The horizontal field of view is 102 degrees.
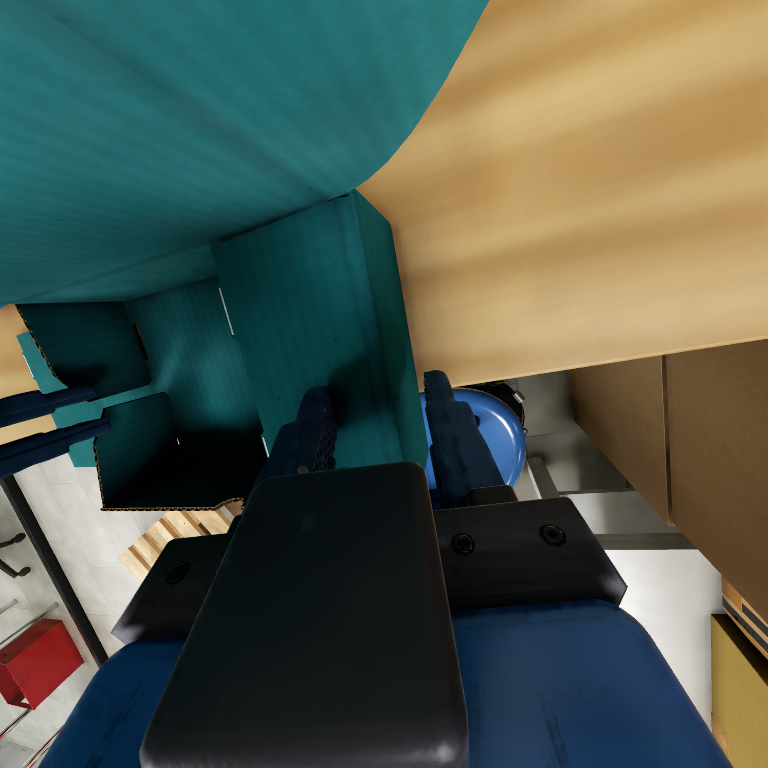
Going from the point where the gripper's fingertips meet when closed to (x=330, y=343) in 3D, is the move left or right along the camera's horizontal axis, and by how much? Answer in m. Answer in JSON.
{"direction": "left", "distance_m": 0.024}

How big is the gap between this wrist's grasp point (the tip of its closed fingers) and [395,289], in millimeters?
78

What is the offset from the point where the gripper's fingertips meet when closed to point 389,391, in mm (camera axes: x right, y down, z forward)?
(6, -5, -2)

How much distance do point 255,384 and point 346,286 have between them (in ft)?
0.255

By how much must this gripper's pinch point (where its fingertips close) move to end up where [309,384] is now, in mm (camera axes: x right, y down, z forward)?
(-37, -9, 6)

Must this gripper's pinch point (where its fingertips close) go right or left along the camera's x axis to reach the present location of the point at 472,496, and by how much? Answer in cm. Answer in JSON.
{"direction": "right", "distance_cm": 2.6}

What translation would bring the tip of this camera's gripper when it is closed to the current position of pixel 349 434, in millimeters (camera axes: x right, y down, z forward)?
(-16, 18, 7)

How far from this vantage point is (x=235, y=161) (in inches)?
3.64

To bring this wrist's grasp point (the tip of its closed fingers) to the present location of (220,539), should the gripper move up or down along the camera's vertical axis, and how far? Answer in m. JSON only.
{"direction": "down", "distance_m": 0.027}

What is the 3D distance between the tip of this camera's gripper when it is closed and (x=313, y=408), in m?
0.036

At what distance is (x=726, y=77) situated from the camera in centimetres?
15.2

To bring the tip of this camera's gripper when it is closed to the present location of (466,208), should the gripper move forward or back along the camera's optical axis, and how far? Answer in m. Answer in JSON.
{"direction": "forward", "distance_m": 0.036}

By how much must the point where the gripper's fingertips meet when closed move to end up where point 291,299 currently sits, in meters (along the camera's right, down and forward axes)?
(-0.043, -0.051, -0.004)

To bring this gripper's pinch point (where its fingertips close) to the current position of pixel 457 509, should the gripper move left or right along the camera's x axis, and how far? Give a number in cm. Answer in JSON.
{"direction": "right", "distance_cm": 1.9}

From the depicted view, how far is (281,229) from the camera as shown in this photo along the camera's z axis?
0.480 ft

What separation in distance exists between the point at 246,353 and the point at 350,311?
0.219 ft

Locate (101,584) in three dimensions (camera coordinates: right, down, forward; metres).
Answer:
(-1.856, 1.317, 2.030)

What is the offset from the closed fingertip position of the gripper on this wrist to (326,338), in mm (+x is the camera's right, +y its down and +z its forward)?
(-26, -32, -4)

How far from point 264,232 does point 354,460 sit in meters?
0.124

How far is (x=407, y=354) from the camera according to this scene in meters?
0.205
